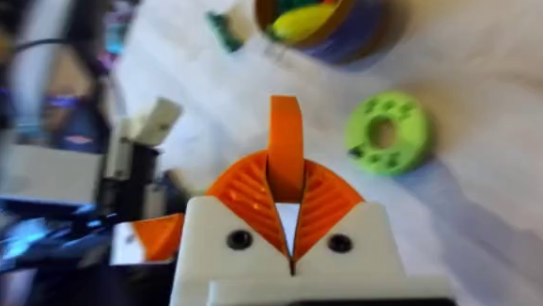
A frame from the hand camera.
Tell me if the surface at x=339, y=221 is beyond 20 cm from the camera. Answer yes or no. no
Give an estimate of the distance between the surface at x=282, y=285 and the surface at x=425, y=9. 35.4 cm
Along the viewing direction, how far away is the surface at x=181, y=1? 75.1 cm
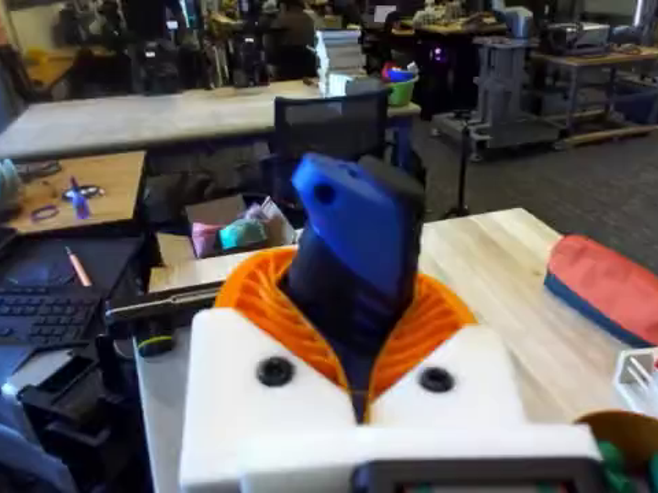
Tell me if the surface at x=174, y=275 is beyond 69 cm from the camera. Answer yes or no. yes
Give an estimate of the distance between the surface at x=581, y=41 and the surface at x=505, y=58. 68.6 cm
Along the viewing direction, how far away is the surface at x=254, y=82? 276.7 cm
